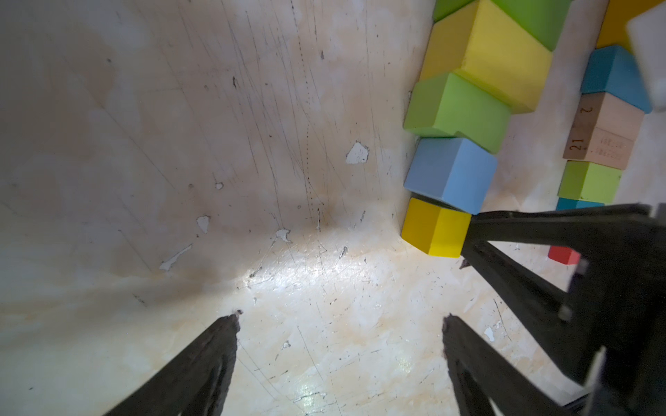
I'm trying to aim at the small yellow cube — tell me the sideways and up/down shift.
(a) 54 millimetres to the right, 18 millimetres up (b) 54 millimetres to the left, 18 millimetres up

a

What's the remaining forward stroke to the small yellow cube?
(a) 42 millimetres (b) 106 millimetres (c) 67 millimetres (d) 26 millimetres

a

